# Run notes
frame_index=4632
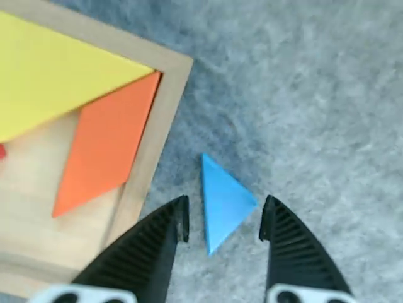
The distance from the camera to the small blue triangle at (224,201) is 130 mm.
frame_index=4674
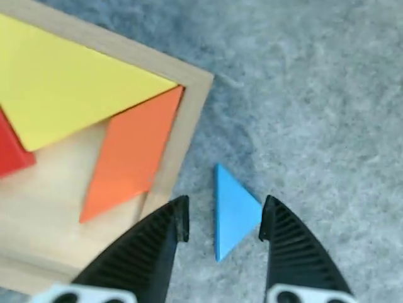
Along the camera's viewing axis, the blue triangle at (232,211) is 139 mm out.
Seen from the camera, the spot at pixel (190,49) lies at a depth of 131 mm.
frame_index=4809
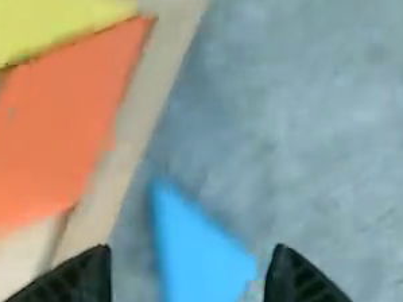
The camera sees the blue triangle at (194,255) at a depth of 151 mm.
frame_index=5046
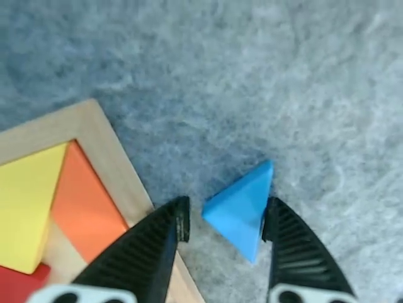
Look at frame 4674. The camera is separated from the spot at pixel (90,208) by 124 mm.
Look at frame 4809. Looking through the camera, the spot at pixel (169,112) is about 151 mm away.
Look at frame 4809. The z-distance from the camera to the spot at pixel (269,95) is 157 mm.
